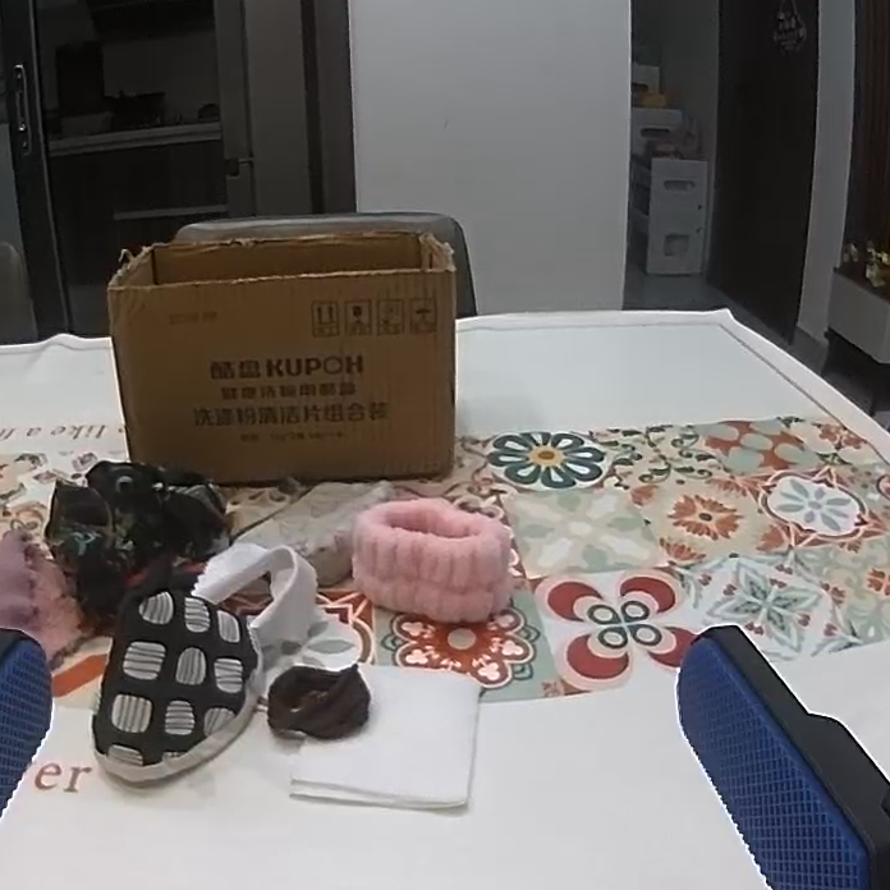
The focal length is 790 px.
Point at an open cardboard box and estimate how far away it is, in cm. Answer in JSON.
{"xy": [280, 365], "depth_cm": 52.3}
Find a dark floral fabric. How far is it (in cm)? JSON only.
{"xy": [133, 518], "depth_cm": 47.0}
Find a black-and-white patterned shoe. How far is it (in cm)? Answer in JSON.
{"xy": [171, 671], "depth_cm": 32.4}
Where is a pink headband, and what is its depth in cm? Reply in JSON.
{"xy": [435, 546], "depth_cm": 40.6}
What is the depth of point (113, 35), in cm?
351.4
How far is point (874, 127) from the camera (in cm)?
218.9
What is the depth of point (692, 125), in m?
3.535
